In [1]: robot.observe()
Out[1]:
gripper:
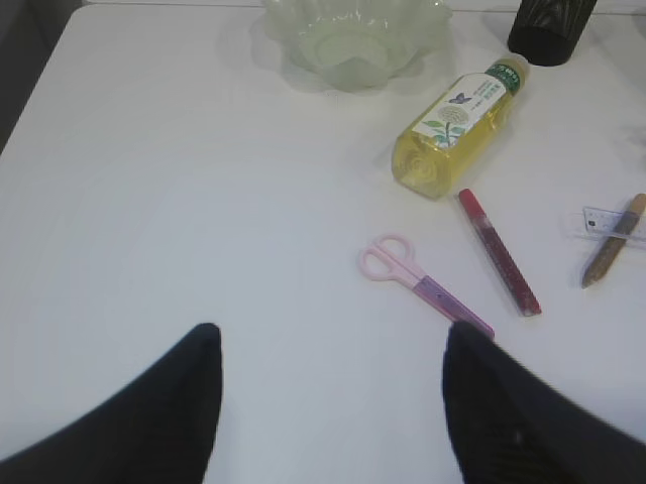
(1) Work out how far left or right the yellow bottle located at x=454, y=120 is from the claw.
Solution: Right: 0.112m
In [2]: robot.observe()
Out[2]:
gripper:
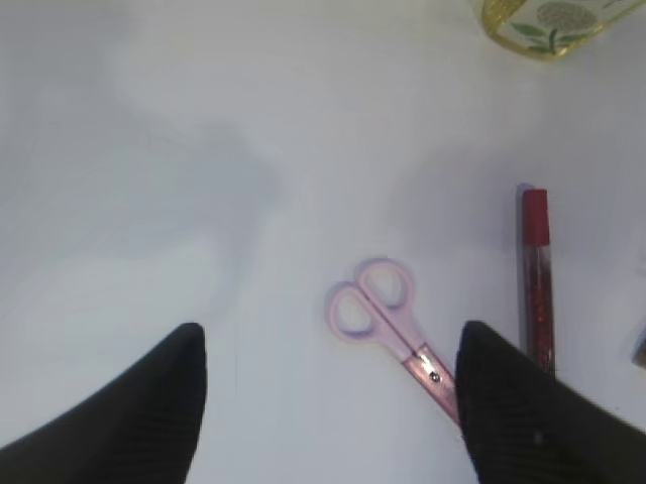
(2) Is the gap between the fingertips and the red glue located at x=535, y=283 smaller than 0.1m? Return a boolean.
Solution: False
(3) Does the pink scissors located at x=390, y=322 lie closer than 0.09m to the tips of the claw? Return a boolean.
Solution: False
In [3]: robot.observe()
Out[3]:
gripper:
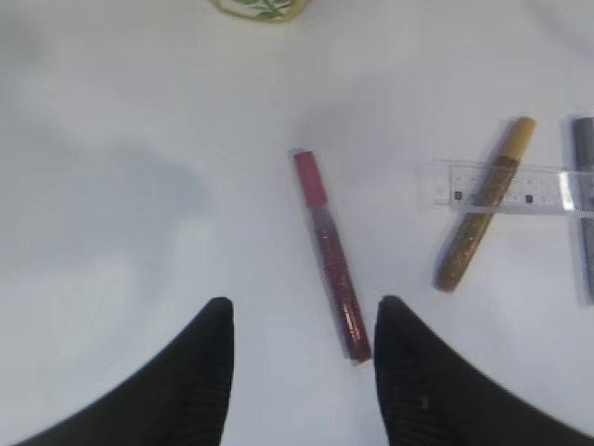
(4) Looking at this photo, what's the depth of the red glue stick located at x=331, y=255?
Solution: Roughly 0.267m
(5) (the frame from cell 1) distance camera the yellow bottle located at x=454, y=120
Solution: Roughly 0.444m
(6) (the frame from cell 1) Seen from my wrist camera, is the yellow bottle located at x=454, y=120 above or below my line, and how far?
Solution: Up: 0.001m
